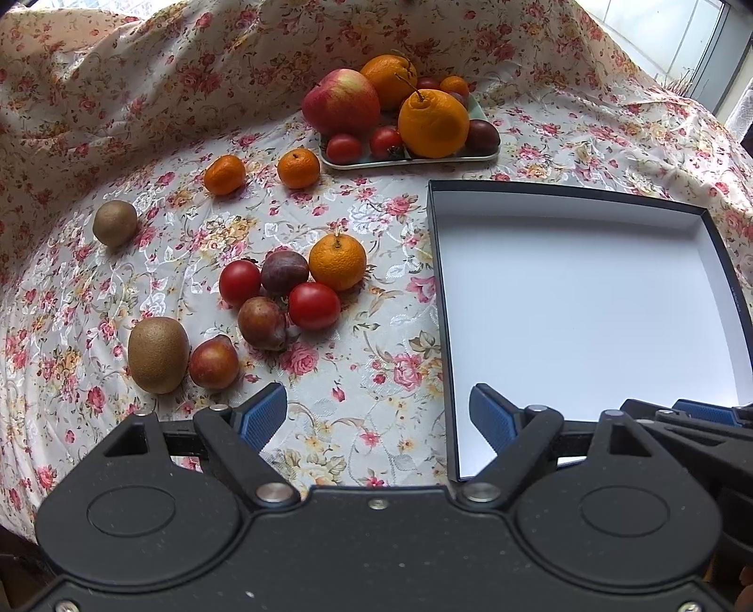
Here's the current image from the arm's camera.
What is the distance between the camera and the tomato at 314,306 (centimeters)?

Roughly 23.5 centimeters

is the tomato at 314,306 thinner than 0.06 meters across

Yes

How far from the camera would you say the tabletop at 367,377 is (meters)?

Roughly 0.238 meters

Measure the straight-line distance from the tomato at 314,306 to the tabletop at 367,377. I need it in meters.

Roughly 0.060 meters

